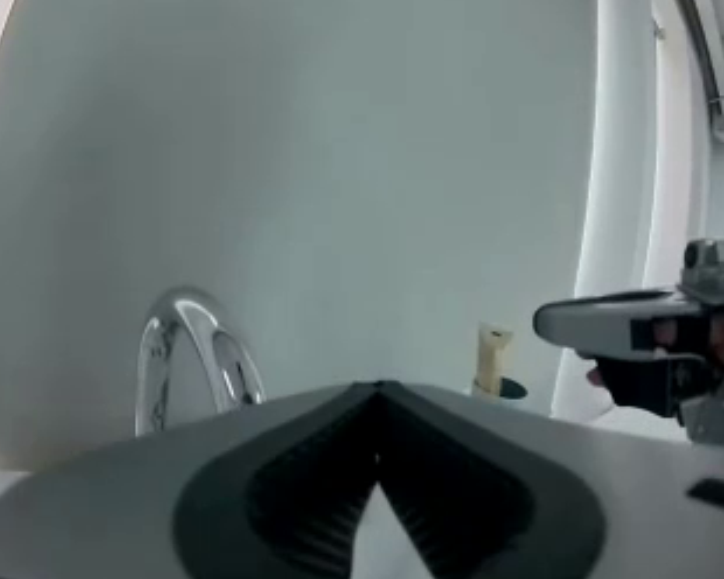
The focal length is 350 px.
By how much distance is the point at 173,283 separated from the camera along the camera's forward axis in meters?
0.412

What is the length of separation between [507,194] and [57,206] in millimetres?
817

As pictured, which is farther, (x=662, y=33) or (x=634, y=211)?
(x=662, y=33)

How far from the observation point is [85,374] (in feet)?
1.227

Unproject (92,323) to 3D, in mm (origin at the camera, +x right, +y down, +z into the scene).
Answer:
(-318, 52, 367)

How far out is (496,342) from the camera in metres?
0.456

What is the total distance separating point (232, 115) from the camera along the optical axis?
15.45 inches

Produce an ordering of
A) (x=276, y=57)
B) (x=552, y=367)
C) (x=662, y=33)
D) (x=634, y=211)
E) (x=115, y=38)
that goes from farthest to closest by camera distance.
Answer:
(x=662, y=33) → (x=552, y=367) → (x=634, y=211) → (x=276, y=57) → (x=115, y=38)

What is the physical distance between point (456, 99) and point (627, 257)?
2.741 feet

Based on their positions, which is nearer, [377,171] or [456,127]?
[377,171]

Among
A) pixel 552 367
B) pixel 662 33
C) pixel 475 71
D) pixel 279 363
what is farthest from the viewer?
pixel 662 33

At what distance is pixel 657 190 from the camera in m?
1.530

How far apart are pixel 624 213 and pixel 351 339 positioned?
1007 millimetres

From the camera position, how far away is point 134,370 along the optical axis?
40.9 centimetres

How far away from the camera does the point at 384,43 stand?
47.8 cm

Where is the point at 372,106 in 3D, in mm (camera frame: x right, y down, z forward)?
(16, -285, 499)

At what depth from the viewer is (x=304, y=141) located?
17.95 inches

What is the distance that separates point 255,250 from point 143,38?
0.302 metres

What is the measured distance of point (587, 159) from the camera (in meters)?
0.985

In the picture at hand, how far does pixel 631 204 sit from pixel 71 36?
55.11 inches

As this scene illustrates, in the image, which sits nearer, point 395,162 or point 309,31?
point 309,31

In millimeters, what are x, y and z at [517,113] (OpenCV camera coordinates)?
(369, -405, 714)

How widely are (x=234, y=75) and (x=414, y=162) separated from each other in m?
0.327
